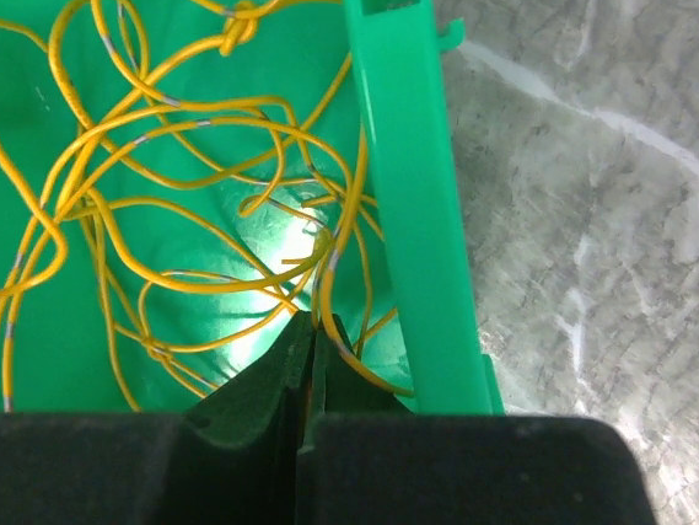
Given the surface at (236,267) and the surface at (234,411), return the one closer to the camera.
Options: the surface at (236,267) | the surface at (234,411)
the surface at (234,411)
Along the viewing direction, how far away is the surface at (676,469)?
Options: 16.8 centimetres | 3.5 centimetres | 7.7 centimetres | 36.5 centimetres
16.8 centimetres
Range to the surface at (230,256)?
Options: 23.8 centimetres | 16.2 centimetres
16.2 centimetres
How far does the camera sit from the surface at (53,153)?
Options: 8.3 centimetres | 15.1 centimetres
15.1 centimetres
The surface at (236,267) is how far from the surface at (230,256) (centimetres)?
0.4 centimetres
